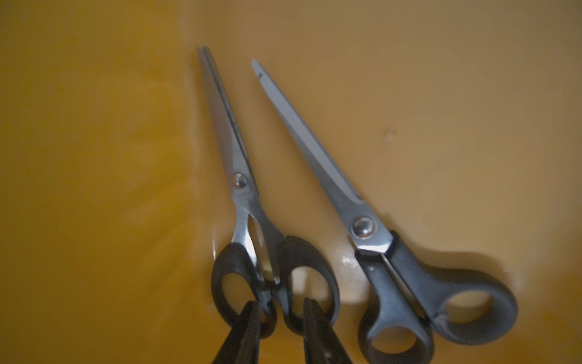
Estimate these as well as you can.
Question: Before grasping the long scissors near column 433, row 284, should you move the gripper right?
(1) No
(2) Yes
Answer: 2

